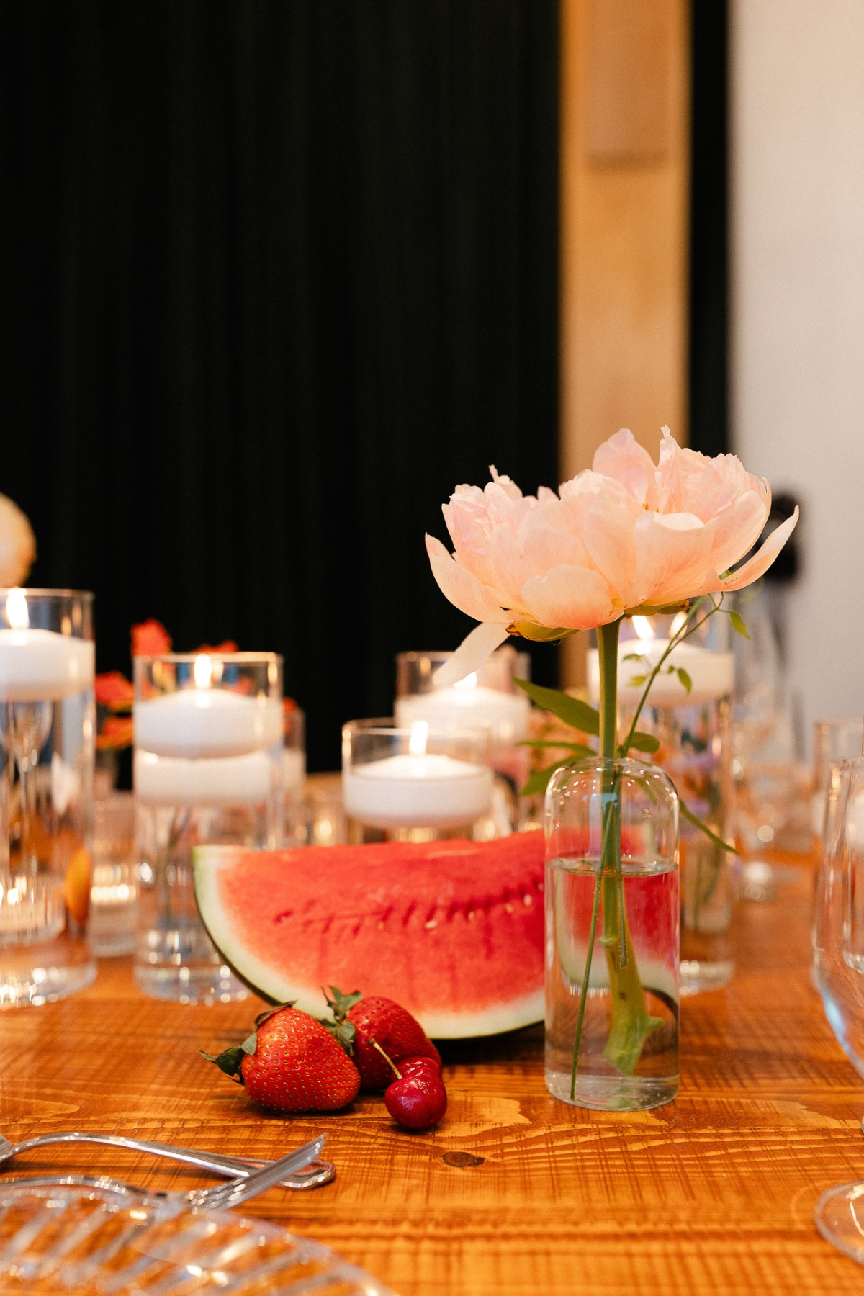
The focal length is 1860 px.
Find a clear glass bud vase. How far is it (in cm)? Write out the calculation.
Pixel: (613, 936)
Opposite edges: (610, 759), (613, 1109)
Apparent span = √((613 − 610)² + (1109 − 759)²) = 350 px
Physical span ≈ 13.4 cm
Depth = focal length × physical span / apparent span = 1860 × 13.4 / 350 = 71.2 cm
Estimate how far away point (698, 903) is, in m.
0.866
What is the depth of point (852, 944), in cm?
63.1
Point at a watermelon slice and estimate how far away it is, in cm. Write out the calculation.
Pixel: (385, 926)
Opposite edges: (199, 905), (541, 944)
Apparent span = √((541 − 199)² + (944 − 905)²) = 344 px
Physical span ≈ 14.9 cm
Depth = focal length × physical span / apparent span = 1860 × 14.9 / 344 = 80.6 cm
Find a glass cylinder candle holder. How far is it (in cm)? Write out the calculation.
Pixel: (690, 772)
Opposite edges: (666, 617), (721, 985)
Apparent span = √((721 − 666)² + (985 − 617)²) = 372 px
Physical span ≈ 17.4 cm
Depth = focal length × physical span / apparent span = 1860 × 17.4 / 372 = 87.0 cm
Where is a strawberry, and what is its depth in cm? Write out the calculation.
Pixel: (291, 1064)
Opposite edges: (202, 1049), (359, 1085)
Apparent span = √((359 − 202)² + (1085 − 1049)²) = 161 px
Physical span ≈ 6.0 cm
Depth = focal length × physical span / apparent span = 1860 × 6.0 / 161 = 69.3 cm
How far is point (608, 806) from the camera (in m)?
0.707
